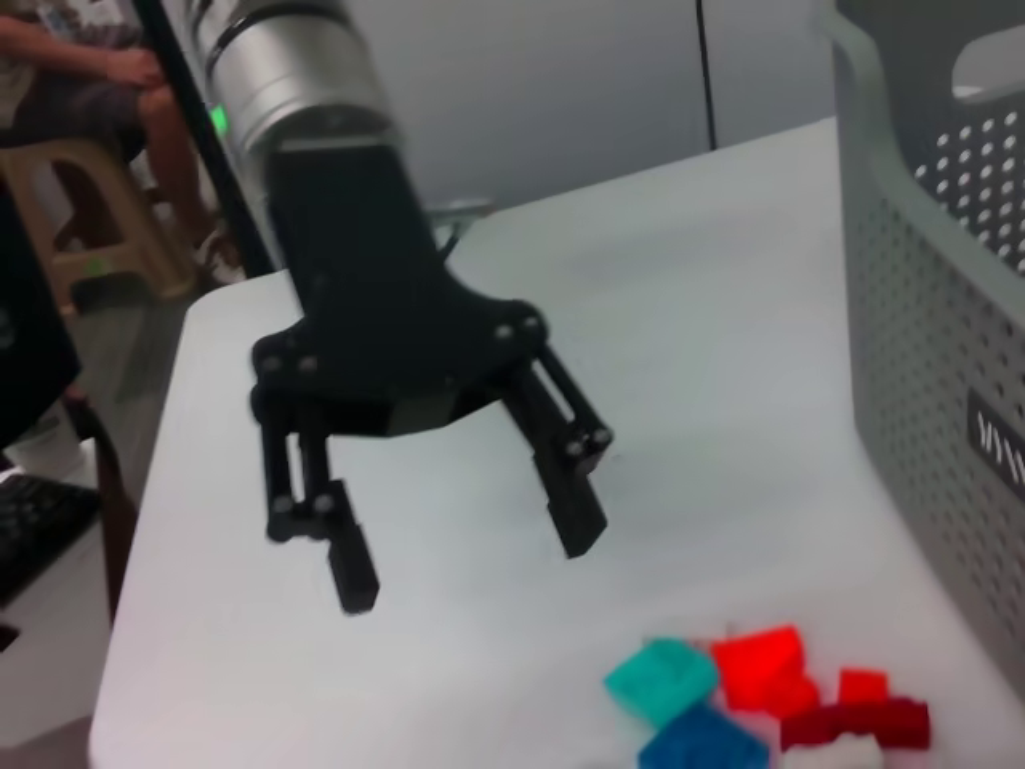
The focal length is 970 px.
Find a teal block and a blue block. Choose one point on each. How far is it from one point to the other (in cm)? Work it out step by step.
Teal block: at (667, 676), depth ≈ 34.9 cm
Blue block: at (702, 737), depth ≈ 33.3 cm
Difference in the image plane ≈ 1.9 cm
Depth difference = 34.9 − 33.3 = 1.6 cm
Total distance = √(difference in the image plane² + depth difference²) = √(1.9² + 1.6²) = 2.5 cm
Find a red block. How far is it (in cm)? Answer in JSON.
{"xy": [859, 684], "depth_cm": 33.8}
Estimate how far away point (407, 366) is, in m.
0.299
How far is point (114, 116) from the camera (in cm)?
219.9
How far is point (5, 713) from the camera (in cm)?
71.2
